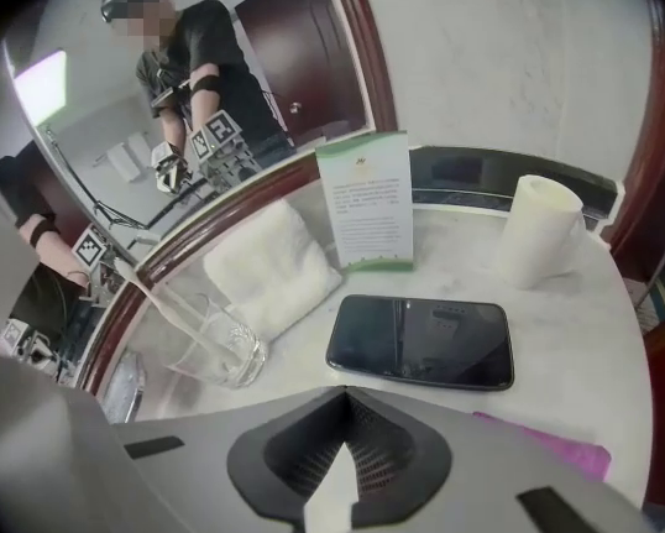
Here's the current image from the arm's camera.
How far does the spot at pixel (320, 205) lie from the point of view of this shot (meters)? 0.230
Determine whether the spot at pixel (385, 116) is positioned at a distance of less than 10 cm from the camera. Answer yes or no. No.
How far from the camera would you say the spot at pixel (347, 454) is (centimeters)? 10.7
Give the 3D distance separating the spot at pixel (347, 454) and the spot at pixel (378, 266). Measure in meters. 0.196
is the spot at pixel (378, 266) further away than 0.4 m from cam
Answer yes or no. No.
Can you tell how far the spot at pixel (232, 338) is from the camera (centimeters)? 18.8
